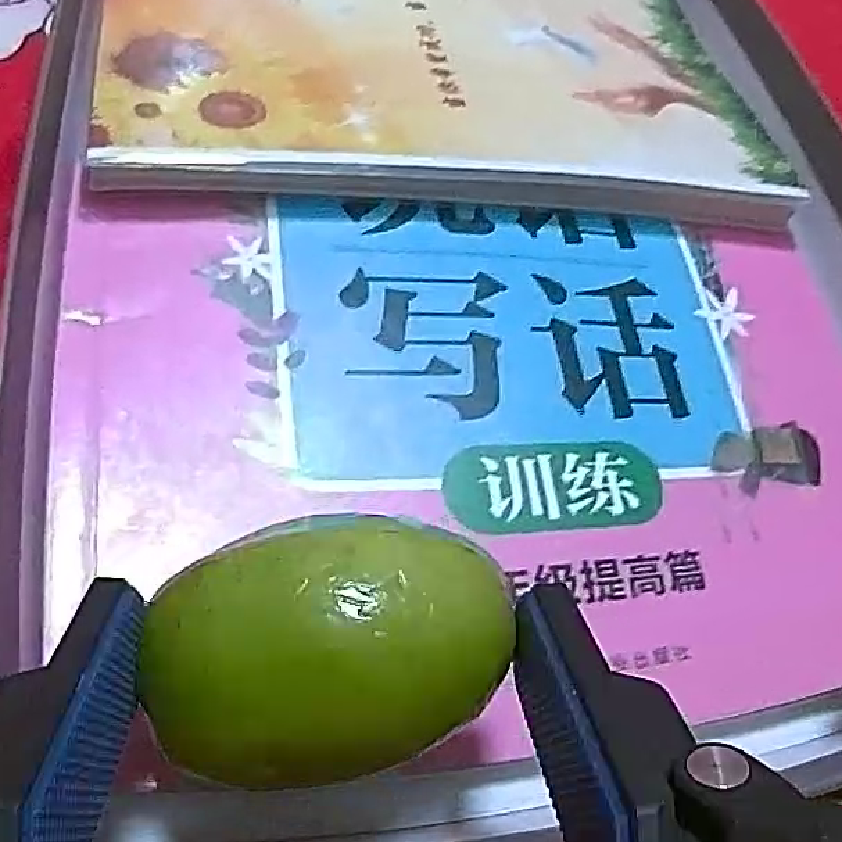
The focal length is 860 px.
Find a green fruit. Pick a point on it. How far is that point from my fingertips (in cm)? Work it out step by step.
Where the fingertips would meet: pixel (337, 602), depth ≈ 13.1 cm
Green fruit: pixel (304, 654), depth ≈ 10.1 cm
Forward = object depth − fingertip depth = 10.1 − 13.1 = -3.0 cm
Right of the fingertips ≈ -0.4 cm
Down from the fingertips ≈ -0.1 cm
Straight-line distance = √(forward² + right² + down²) = √((-3.0)² + (-0.4)² + (-0.1)²) = 3.0 cm
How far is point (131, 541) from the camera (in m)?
0.154
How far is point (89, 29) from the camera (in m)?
0.201
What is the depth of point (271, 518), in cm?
16.1
